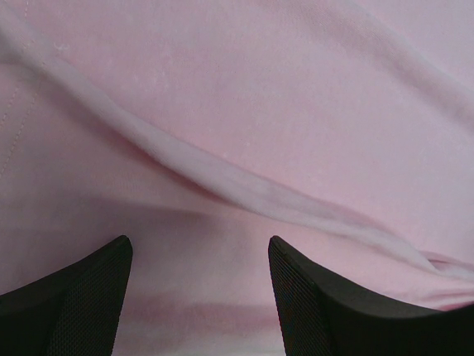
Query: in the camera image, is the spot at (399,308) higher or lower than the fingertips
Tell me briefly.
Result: In the camera image, the spot at (399,308) appears lower than the fingertips.
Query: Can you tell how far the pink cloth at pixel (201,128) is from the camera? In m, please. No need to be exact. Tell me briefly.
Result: Somewhere near 0.16 m.
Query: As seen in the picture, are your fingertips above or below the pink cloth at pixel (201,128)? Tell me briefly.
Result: The fingertips appear below the pink cloth at pixel (201,128) in the picture.
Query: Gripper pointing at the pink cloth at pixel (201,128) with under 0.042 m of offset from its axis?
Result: Yes
